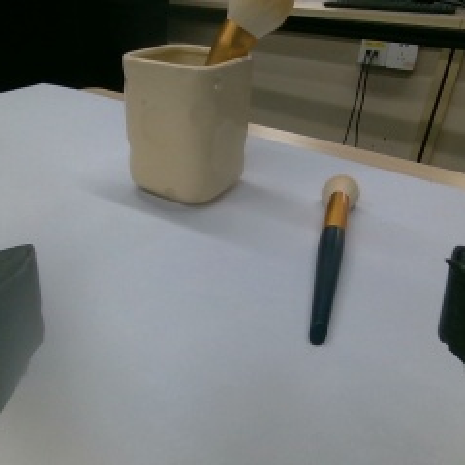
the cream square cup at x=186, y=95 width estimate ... 4 inches.
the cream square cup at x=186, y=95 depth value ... 11 inches.
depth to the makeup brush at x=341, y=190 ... 13 inches.
